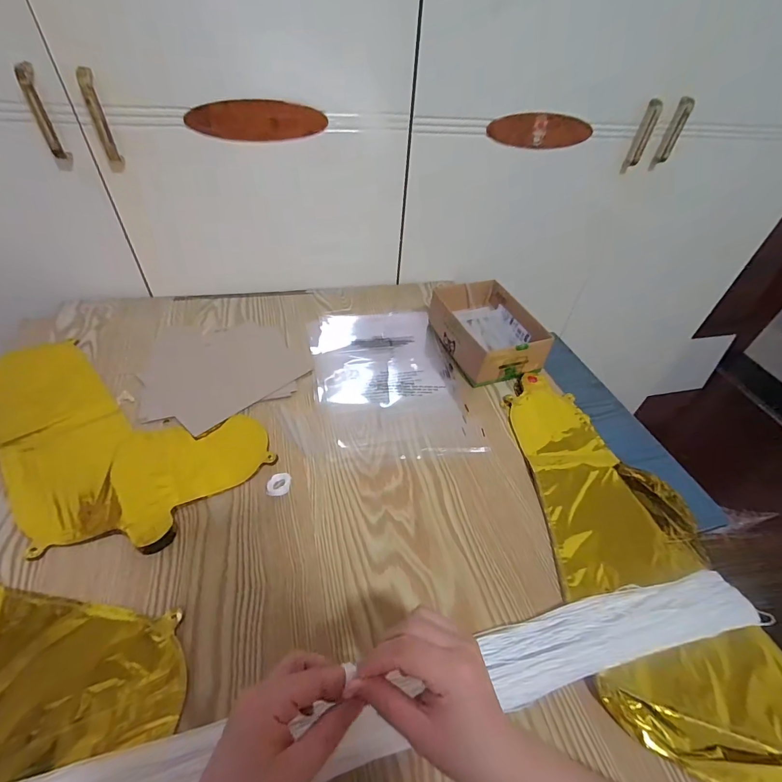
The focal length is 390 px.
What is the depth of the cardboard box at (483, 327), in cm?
63.0
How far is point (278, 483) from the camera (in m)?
0.44
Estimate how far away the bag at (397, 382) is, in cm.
59.0
